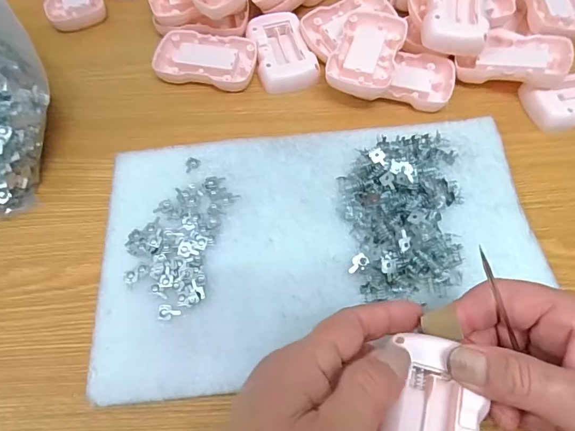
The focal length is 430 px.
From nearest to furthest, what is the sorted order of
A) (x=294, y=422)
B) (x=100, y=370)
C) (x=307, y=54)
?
1. (x=294, y=422)
2. (x=100, y=370)
3. (x=307, y=54)

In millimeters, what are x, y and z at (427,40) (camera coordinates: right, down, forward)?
(118, -148, 361)

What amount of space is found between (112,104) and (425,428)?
345mm

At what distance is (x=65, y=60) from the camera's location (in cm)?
40.2

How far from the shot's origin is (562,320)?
0.645ft

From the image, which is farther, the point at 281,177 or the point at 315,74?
the point at 315,74

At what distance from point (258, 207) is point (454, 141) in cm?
16.6

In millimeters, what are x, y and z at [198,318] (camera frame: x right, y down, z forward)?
(-58, 67, 279)

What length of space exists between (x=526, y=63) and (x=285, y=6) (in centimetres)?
22.0

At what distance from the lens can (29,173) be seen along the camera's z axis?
32.6cm

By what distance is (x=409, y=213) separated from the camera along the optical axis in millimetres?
298

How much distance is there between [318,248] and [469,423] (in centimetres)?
14.0

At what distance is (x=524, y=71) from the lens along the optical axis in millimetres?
351

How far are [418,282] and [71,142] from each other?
294 mm

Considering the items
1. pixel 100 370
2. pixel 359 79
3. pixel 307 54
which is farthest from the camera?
pixel 307 54

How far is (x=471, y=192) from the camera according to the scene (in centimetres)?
32.1

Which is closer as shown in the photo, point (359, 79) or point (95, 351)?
point (95, 351)

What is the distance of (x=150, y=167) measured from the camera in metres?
0.333

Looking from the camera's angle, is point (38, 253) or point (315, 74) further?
point (315, 74)

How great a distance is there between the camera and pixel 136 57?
1.346ft

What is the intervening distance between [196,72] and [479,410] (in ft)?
1.083

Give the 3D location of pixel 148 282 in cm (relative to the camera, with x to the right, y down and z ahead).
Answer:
(-9.4, 4.6, 28.9)

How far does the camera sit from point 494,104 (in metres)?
0.372
